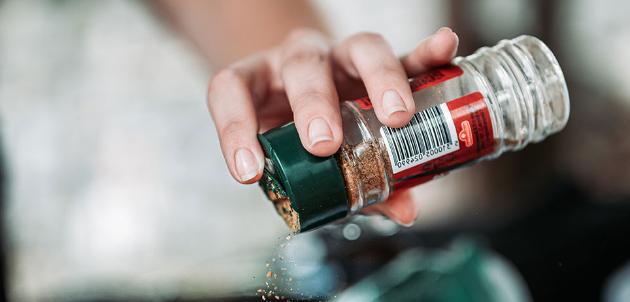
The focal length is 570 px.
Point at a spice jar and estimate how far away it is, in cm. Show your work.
Pixel: (429, 140)
Endpoints: (269, 197), (562, 75)
Span in pixels = √((562 - 269)² + (197 - 75)²) = 317 px
Physical span ≈ 10.8 cm
Distance from the camera = focal length · physical span / span in pixels = 570 · 10.8 / 317 = 19.4 cm
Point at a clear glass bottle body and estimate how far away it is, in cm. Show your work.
Pixel: (504, 98)
Endpoints: (342, 167), (561, 71)
Span in pixels = √((561 - 342)² + (167 - 71)²) = 239 px
Physical span ≈ 8.7 cm
Distance from the camera = focal length · physical span / span in pixels = 570 · 8.7 / 239 = 20.7 cm
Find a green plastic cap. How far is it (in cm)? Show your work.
Pixel: (301, 181)
Endpoints: (267, 132), (329, 222)
Span in pixels = √((329 - 267)² + (222 - 132)²) = 109 px
Physical span ≈ 3.5 cm
Distance from the camera = focal length · physical span / span in pixels = 570 · 3.5 / 109 = 18.3 cm
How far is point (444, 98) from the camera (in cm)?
19.6
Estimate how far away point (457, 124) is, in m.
0.192
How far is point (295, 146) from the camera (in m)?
0.187
